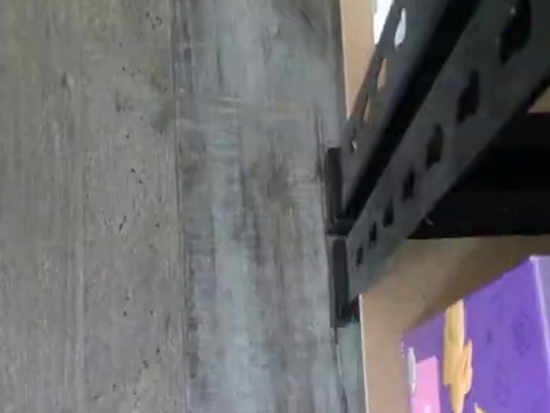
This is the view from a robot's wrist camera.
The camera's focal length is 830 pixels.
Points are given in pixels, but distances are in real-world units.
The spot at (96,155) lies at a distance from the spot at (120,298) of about 8.7 centimetres.
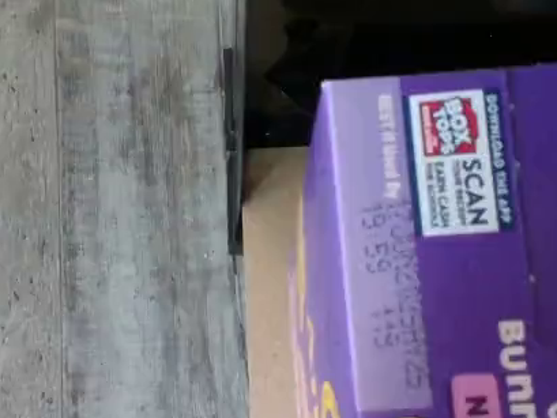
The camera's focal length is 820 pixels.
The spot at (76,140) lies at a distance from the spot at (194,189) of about 6.5 centimetres.
